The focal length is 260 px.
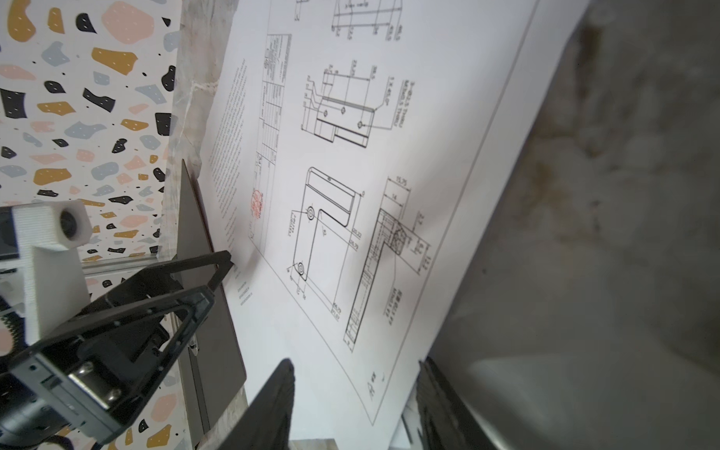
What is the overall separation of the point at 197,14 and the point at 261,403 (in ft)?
1.267

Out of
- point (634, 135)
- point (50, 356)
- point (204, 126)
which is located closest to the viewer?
point (634, 135)

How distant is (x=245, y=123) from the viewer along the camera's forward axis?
212 millimetres

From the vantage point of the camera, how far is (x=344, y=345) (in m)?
0.137

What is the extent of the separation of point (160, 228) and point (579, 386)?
35.39 inches

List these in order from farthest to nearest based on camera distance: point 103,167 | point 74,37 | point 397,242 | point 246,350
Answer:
point 103,167 → point 74,37 → point 246,350 → point 397,242

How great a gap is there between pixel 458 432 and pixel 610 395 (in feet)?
0.123

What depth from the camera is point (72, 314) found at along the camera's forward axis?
0.175m

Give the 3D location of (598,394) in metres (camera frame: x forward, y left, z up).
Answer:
(0.065, -0.059, -0.039)

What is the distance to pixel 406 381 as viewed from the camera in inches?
4.27

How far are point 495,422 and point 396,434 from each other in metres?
0.049

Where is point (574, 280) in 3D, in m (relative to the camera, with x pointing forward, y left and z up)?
(0.067, -0.054, -0.013)

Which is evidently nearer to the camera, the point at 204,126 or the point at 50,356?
the point at 50,356

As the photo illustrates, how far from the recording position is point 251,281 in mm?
230

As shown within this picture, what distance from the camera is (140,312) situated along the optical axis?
0.154 m

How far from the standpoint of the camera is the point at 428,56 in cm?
8.9

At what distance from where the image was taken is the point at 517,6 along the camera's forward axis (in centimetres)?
7.0

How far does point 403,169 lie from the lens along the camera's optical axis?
100 mm

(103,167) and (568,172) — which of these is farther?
(103,167)

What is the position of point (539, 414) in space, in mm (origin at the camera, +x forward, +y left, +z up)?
(75, -51, -50)

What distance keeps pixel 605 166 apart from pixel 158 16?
557 mm

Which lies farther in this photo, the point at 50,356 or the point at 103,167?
the point at 103,167

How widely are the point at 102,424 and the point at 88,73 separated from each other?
0.512 m
